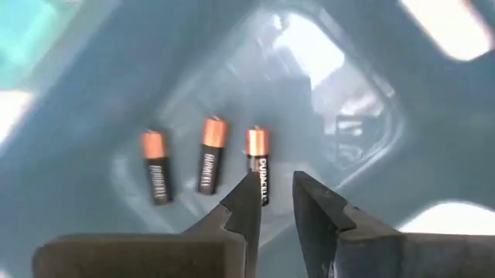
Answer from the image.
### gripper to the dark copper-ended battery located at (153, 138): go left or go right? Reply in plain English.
To reach the dark copper-ended battery located at (153, 138), the hand has to go left.

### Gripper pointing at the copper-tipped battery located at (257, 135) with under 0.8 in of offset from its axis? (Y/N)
Y

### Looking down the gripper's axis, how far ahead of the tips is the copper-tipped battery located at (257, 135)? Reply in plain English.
Looking down the gripper's axis, the fingertips are behind the copper-tipped battery located at (257, 135) by 1.9 in.

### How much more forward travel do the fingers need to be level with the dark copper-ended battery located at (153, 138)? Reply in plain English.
In the pointing direction, the distance still to close between the jaws and the dark copper-ended battery located at (153, 138) is 2.2 in.

